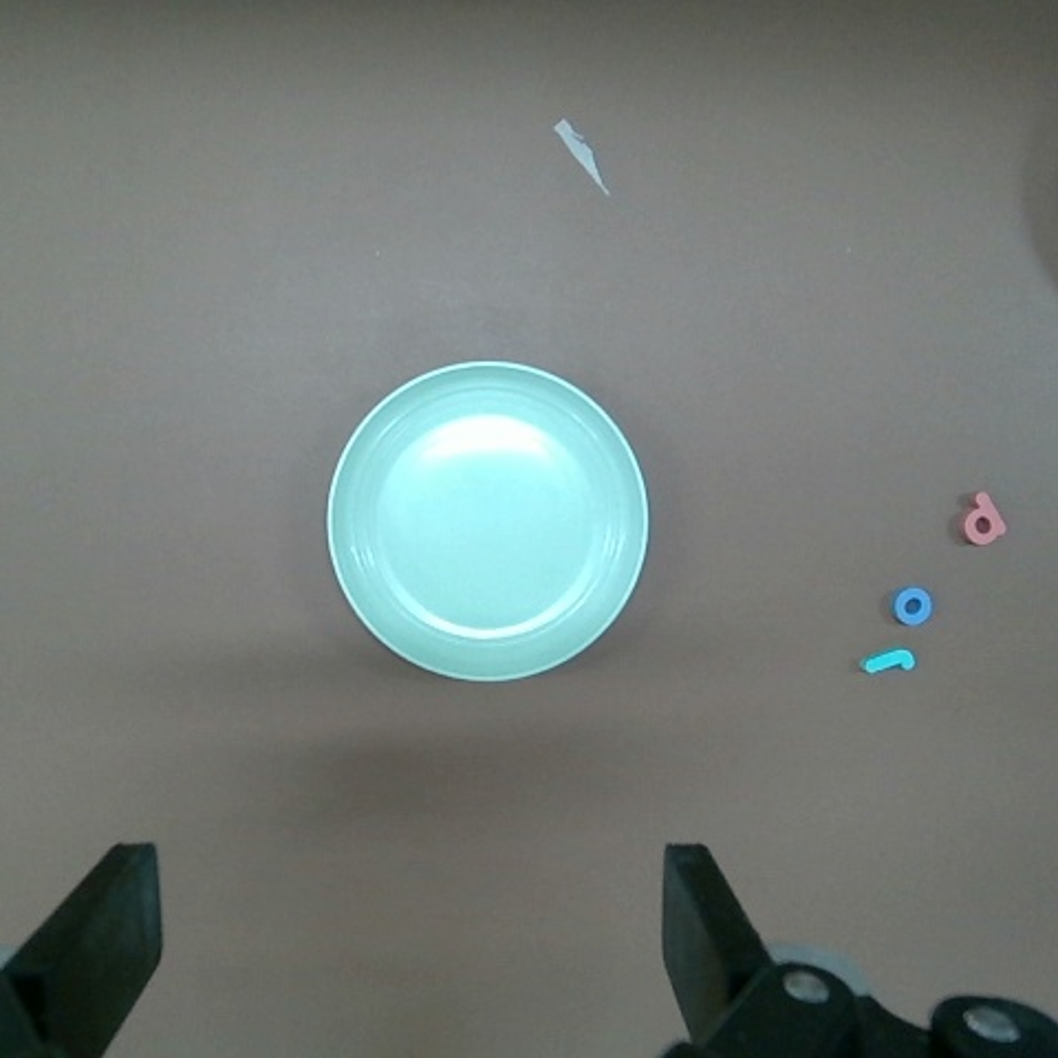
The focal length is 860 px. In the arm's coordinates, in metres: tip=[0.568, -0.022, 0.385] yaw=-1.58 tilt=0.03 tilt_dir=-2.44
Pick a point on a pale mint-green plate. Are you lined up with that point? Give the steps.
Pale mint-green plate: at (488, 497)
Going straight down, the gripper lands at: (441, 571)
Offset right in the picture ≈ 0.031 m
Offset up in the picture ≈ 0.046 m
Picture right, in the arm's axes = (cos(yaw), sin(yaw)) = (cos(-1.58), sin(-1.58)) = (-0.009, -1.000)
Picture up, in the arm's axes = (-sin(yaw), cos(yaw)) = (1.000, -0.009)
Move = offset right × picture right + offset up × picture up = 0.031 × (-0.009, -1.000) + 0.046 × (1.000, -0.009) = (0.046, -0.031) m
New position = tip + move = (0.568, -0.022) + (0.046, -0.031) = (0.614, -0.053) m
Distance to move = √(0.046² + (-0.031)²) = 0.055 m
Lined up (within 0.02 m)? 0.055 ≥ 0.02, so no
